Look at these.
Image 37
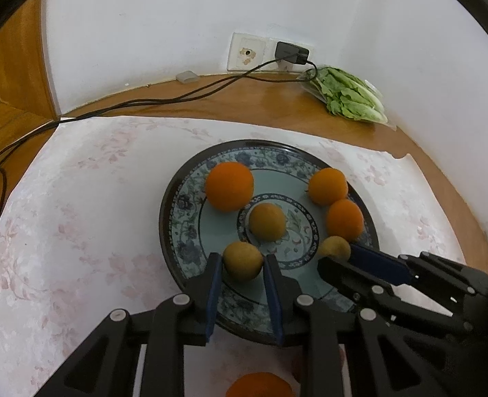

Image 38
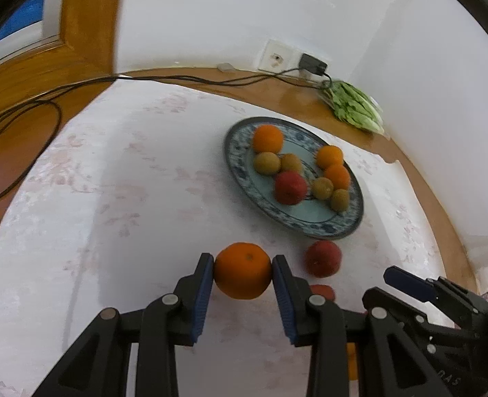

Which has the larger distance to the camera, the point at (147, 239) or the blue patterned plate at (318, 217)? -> The blue patterned plate at (318, 217).
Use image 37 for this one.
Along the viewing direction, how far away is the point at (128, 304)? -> 10.4 cm.
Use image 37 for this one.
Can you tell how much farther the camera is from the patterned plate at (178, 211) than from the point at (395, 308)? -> 7.1 cm.
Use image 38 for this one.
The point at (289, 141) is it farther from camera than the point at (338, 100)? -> No.
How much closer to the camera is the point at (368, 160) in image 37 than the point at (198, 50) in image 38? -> 7.0 cm.
